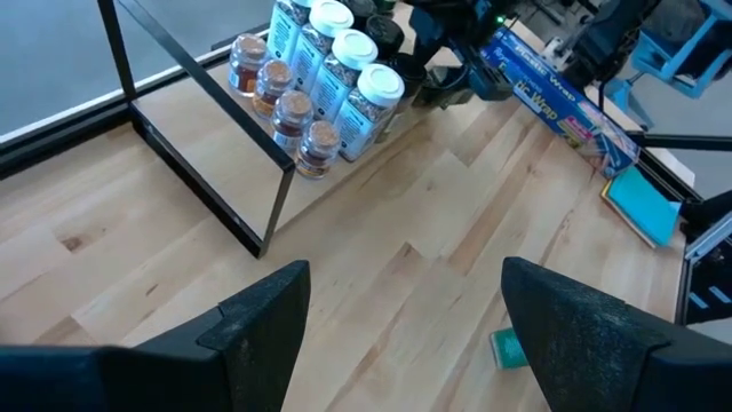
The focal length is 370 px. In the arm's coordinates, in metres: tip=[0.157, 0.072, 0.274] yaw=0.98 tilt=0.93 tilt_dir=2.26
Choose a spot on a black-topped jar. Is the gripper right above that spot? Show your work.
Black-topped jar: at (384, 32)
Where the gripper would land: (272, 376)
Offset right in the image ≈ 0.056 m
Offset up in the image ≈ 0.319 m
Image right, in the arm's axes = (cos(yaw), sin(yaw)) = (cos(0.98), sin(0.98)) = (0.557, 0.830)
Image up, in the arm's axes = (-sin(yaw), cos(yaw)) = (-0.830, 0.557)
Move = offset right · image right + offset up · image up = 0.056 · (0.557, 0.830) + 0.319 · (-0.830, 0.557) = (-0.234, 0.224) m
Target = tip + move = (0.157, 0.072) + (-0.234, 0.224) = (-0.077, 0.296) m
Length of the move = √((-0.234)² + 0.224²) = 0.324 m
Lined up (within 0.02 m)? 0.324 ≥ 0.02, so no
